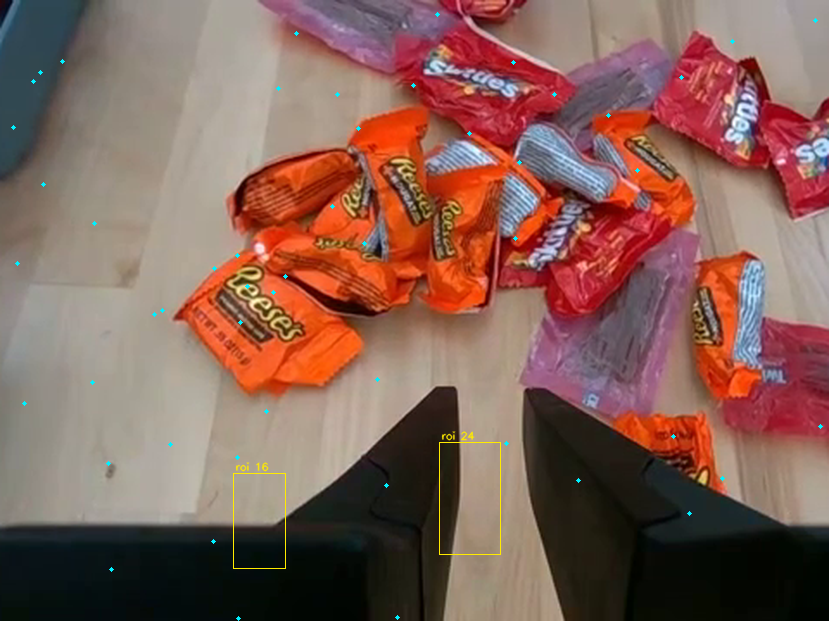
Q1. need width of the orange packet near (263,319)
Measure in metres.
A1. 0.047 metres

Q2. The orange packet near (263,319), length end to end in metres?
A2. 0.071 metres

